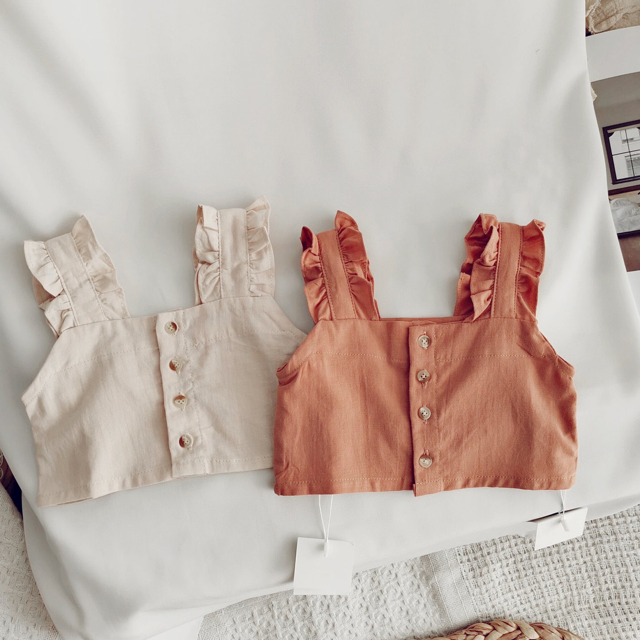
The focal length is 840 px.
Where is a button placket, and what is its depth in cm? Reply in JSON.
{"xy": [422, 400], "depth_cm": 70.9}
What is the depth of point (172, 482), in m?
0.727
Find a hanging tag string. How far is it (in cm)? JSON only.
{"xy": [327, 523], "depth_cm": 72.7}
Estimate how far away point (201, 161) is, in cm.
75.2
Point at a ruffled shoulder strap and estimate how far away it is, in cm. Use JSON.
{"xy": [74, 280], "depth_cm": 71.8}
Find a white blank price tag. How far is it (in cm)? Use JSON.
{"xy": [323, 568], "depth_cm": 72.3}
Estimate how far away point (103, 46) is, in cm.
71.9
